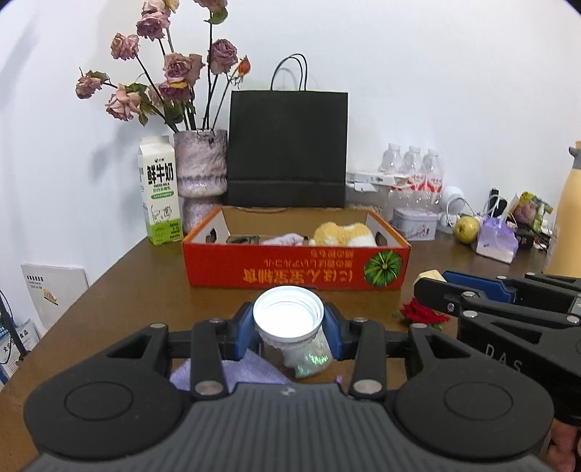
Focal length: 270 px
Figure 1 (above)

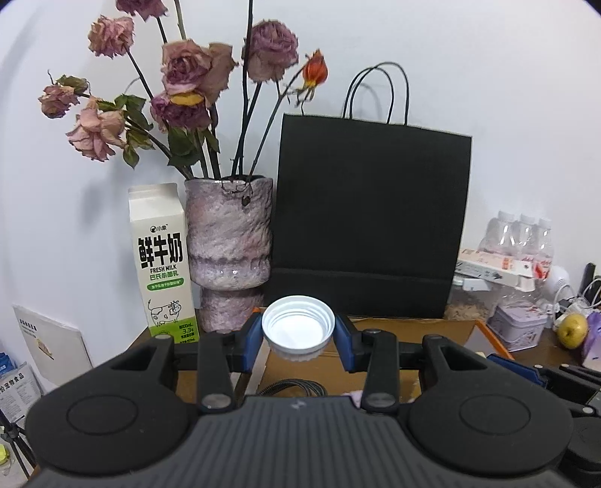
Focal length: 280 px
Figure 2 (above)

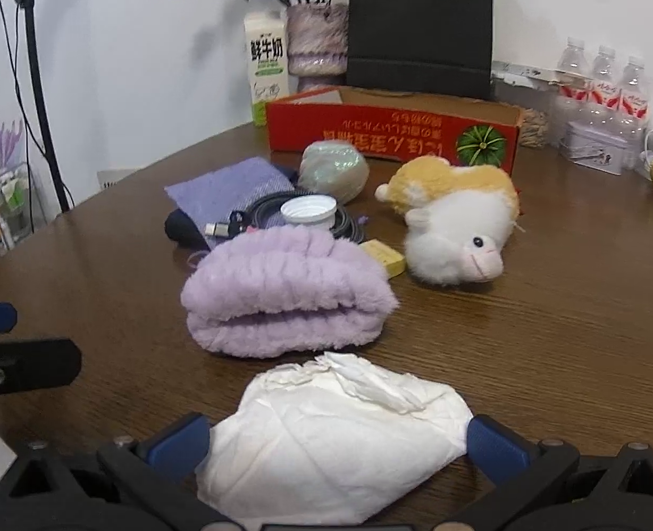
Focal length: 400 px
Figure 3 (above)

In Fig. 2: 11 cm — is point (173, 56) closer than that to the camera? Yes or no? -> No
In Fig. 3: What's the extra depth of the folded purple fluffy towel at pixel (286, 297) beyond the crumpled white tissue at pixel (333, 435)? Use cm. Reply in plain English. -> How much farther the folded purple fluffy towel at pixel (286, 297) is than the crumpled white tissue at pixel (333, 435) from the camera: 4.1 cm.
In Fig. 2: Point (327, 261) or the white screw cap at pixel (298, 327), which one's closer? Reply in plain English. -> For the white screw cap at pixel (298, 327) versus point (327, 261), closer to the camera is the white screw cap at pixel (298, 327).
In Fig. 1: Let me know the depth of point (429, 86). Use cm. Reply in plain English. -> From where the picture was taken, point (429, 86) is about 59.8 cm away.
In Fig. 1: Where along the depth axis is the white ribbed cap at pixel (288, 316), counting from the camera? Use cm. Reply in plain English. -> The estimated depth of the white ribbed cap at pixel (288, 316) from the camera is 14.8 cm.
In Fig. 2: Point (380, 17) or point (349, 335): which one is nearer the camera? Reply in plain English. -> Depth-wise, of point (380, 17) and point (349, 335), the nearer is point (349, 335).
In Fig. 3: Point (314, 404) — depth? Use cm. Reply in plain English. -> The estimated depth of point (314, 404) from the camera is 14.4 cm.
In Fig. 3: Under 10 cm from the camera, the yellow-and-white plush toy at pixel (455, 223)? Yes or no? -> No
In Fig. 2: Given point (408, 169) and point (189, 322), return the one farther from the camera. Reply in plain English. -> Of point (408, 169) and point (189, 322), the camera is farther from point (189, 322).
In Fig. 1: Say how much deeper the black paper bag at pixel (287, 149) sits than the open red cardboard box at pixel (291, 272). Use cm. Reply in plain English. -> Depth-wise, the black paper bag at pixel (287, 149) exceeds the open red cardboard box at pixel (291, 272) by 17.5 cm.
